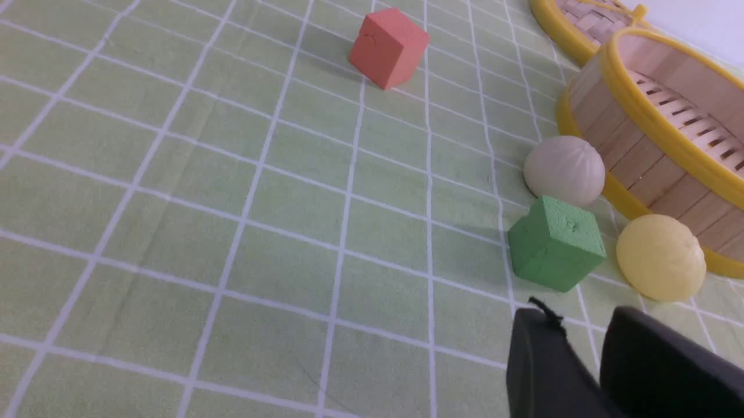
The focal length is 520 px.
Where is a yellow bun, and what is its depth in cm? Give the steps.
Pixel: (661, 256)
Opposite edges: (633, 287), (690, 230)
Span in pixels = sqrt((690 - 633)**2 + (287 - 230)**2) = 81 px
Actual span ~ 4.7 cm
Distance = focal length * actual span / span in pixels = 520 * 4.7 / 81 = 30.2 cm
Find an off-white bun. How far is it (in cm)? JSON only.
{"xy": [564, 169], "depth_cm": 33.0}
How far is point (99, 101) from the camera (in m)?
0.24
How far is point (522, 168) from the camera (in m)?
0.36
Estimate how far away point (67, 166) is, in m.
0.22
